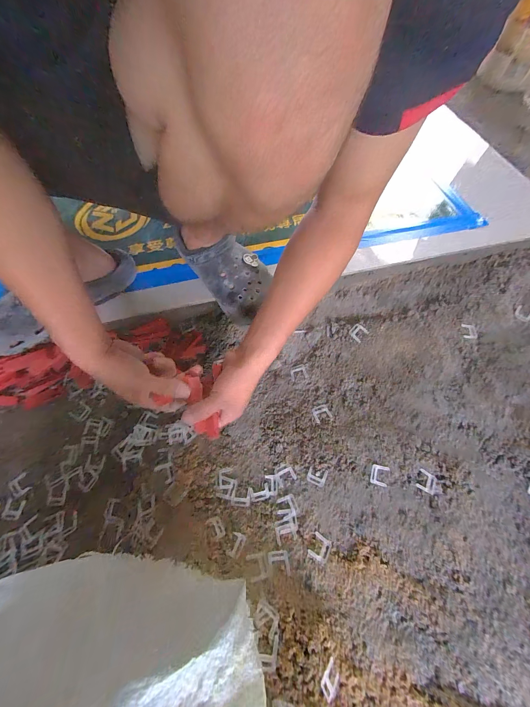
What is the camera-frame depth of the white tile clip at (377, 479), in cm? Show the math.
Edges: (381, 465), (377, 486)
True span across the line of sight ≈ 3.5 cm
Span in the image = √((381 - 377)² + (486 - 465)²) = 21 px
Focal length ≈ 260 px
Depth = focal length × true span / span in the image = 260 × 3.5 / 21 = 43.3 cm
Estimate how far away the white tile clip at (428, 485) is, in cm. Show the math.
Edges: (421, 468), (432, 495)
True span across the line of sight ≈ 4.9 cm
Span in the image = √((432 - 421)² + (495 - 468)²) = 29 px
Depth = focal length × true span / span in the image = 260 × 4.9 / 29 = 43.9 cm
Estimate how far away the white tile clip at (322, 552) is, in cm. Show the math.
Edges: (324, 537), (314, 561)
True span across the line of sight ≈ 4.1 cm
Span in the image = √((324 - 314)² + (561 - 537)²) = 26 px
Depth = focal length × true span / span in the image = 260 × 4.1 / 26 = 41.0 cm
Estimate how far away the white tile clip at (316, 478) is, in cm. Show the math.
Edges: (307, 473), (326, 479)
True span across the line of sight ≈ 3.4 cm
Span in the image = √((326 - 307)² + (479 - 473)²) = 20 px
Depth = focal length × true span / span in the image = 260 × 3.4 / 20 = 44.2 cm
